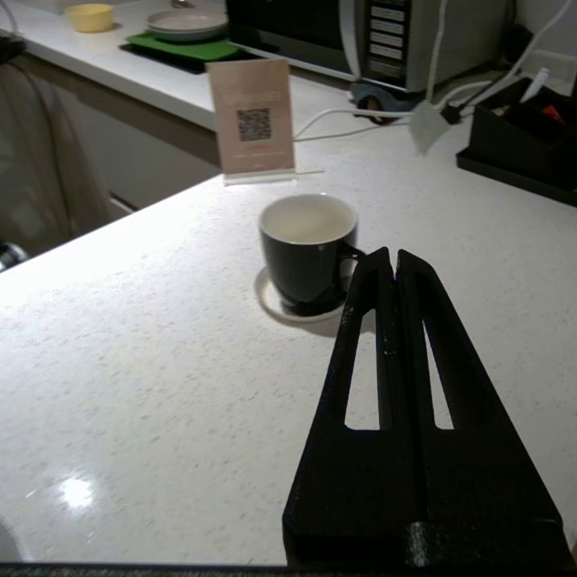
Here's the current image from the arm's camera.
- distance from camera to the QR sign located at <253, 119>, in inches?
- It's about 27 inches away.
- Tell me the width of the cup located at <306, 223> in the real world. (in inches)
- Roughly 3 inches.
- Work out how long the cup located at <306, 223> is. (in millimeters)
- Around 117 millimeters long.
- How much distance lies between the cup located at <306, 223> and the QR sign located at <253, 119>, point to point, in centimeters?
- About 24 centimeters.
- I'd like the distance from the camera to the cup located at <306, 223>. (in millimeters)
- It's about 514 millimeters away.
